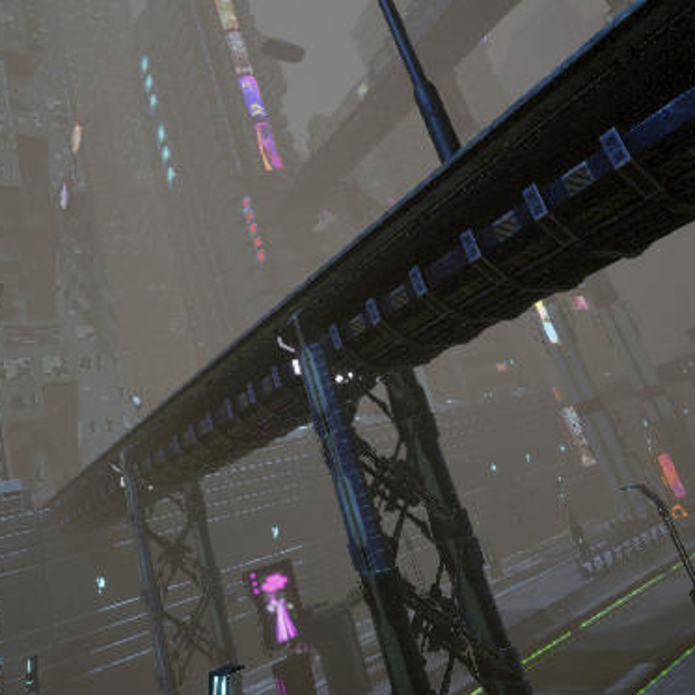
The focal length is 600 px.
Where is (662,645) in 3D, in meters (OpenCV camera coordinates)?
(11.60, 11.05, 24.39)

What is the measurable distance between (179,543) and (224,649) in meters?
4.41

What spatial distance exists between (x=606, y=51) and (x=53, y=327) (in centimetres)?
5310

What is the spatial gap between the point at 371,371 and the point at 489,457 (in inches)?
1824

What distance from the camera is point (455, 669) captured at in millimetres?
28059

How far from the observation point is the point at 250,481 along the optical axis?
137 feet

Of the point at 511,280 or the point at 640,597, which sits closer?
the point at 511,280

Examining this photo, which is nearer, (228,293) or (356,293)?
(356,293)

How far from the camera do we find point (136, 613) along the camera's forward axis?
1347 inches

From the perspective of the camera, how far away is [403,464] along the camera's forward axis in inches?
555

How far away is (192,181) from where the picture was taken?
69088mm

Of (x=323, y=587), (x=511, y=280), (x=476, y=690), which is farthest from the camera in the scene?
(x=323, y=587)

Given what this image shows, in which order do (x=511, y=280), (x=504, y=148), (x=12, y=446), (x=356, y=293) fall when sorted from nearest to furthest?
1. (x=504, y=148)
2. (x=511, y=280)
3. (x=356, y=293)
4. (x=12, y=446)

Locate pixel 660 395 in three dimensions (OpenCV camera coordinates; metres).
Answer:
(26.80, 3.98, 55.24)

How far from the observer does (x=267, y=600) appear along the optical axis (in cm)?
2622

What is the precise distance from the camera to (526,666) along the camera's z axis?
28079 mm

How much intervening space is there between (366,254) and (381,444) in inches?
1543

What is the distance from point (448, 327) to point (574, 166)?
425cm

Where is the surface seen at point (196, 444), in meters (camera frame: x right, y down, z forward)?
(-4.91, 3.07, 18.96)

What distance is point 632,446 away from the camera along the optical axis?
7348cm

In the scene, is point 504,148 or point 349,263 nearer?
point 504,148

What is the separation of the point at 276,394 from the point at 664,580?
103ft

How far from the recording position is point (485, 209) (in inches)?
403
